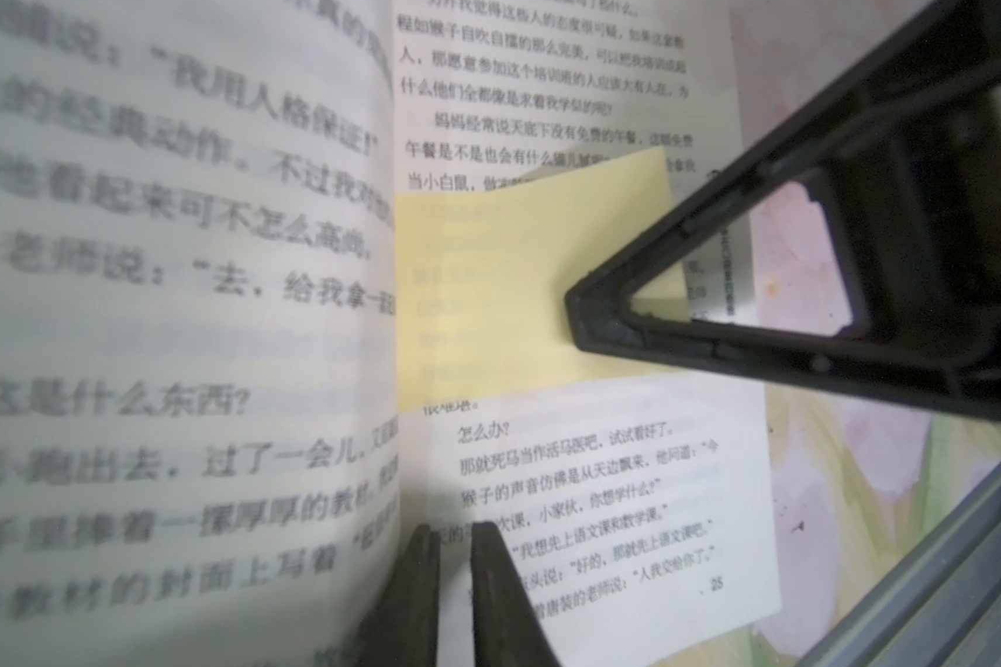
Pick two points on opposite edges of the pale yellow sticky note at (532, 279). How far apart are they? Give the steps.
Physical size ~ 5.4 cm
Edge pixels: (518, 186), (548, 386)
Apparent size = sqrt((548 - 518)**2 + (386 - 186)**2) = 202 px
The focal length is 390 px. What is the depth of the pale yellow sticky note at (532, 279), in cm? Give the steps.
Distance = focal length * physical size / apparent size = 390 * 5.4 / 202 = 10.4 cm
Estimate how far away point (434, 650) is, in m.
0.08
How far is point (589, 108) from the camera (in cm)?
12.3
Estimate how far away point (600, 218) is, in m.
0.12
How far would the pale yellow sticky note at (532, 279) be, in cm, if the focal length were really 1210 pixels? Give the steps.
Distance = focal length * physical size / apparent size = 1210 * 5.4 / 202 = 32.3 cm
